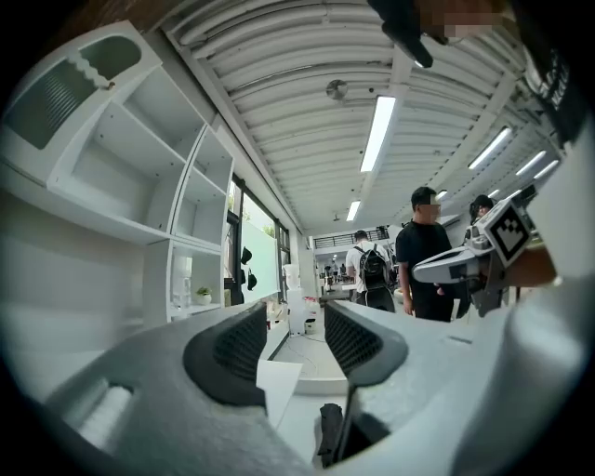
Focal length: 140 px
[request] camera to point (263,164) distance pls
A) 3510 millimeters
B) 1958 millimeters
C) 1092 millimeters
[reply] B
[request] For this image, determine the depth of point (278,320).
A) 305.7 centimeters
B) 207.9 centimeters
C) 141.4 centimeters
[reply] B
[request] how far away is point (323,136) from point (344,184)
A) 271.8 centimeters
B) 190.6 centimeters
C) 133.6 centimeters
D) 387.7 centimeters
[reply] C
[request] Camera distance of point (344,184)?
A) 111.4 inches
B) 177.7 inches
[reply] A
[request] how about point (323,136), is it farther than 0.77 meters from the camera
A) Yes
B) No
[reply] A
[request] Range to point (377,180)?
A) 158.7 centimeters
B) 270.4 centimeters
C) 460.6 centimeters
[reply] B
